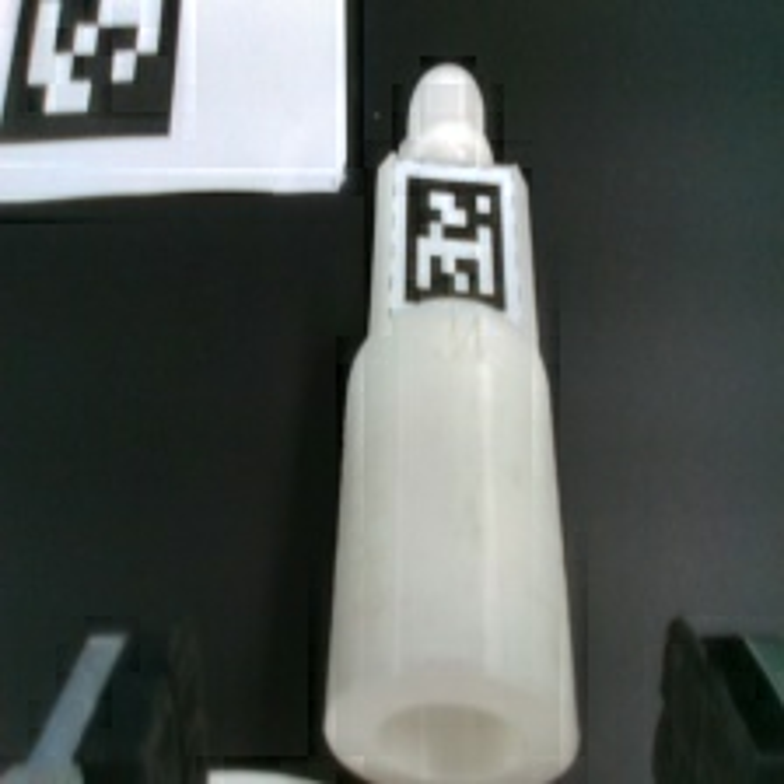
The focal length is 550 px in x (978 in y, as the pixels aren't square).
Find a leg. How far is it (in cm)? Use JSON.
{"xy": [449, 456], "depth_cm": 9.4}
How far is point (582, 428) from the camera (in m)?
0.140
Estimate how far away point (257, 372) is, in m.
0.141
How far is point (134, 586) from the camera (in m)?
0.127
